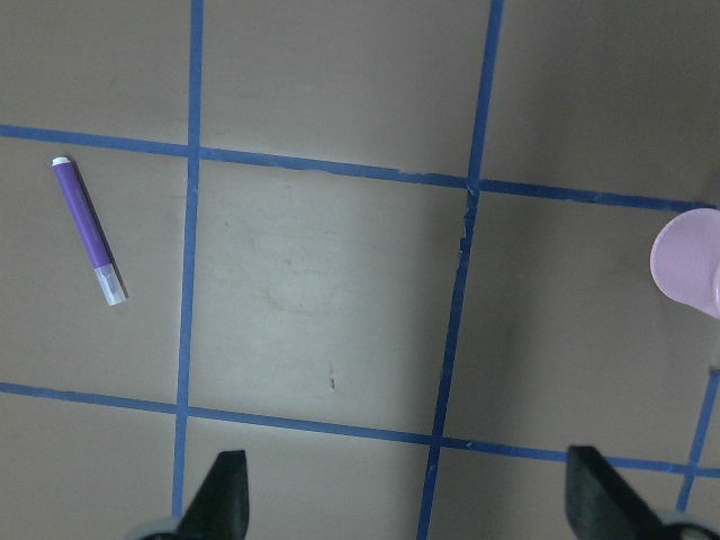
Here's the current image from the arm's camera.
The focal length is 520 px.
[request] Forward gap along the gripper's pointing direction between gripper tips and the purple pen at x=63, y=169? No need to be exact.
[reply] 0.29 m
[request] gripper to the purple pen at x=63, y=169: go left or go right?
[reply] left
